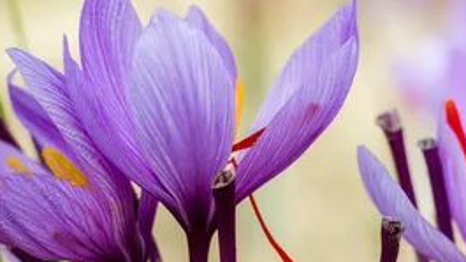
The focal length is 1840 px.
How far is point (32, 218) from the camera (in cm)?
29.0
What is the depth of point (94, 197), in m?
0.294
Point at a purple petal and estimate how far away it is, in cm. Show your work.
Location: (180, 116)
Edge pixels: (173, 14), (187, 227)
Apparent span = √((187 - 173)² + (227 - 14)²) = 213 px
Real span ≈ 3.3 cm
Depth = focal length · real span / apparent span = 1840 · 3.3 / 213 = 28.5 cm
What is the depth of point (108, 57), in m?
0.291
